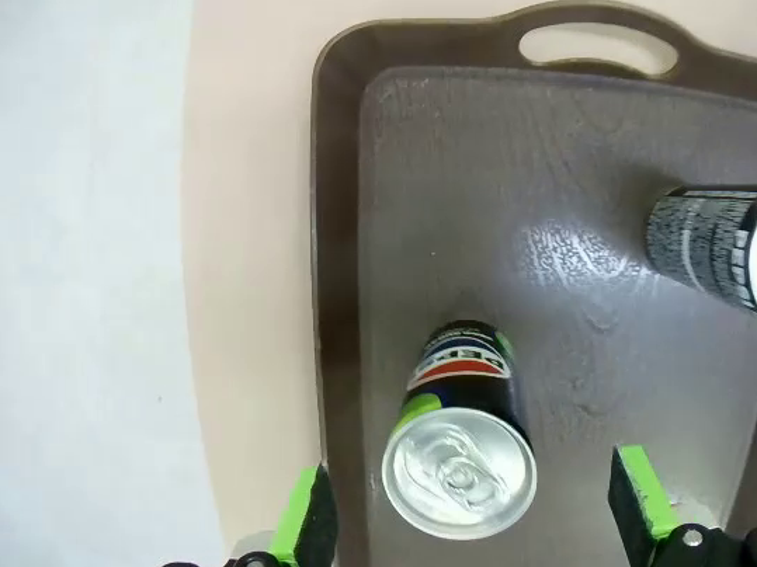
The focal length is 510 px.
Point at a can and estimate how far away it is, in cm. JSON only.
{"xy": [457, 463], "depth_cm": 16.6}
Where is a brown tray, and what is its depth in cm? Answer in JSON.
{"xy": [489, 181], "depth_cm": 25.7}
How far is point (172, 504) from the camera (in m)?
0.33
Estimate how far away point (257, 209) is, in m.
0.27
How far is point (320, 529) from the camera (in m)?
0.12
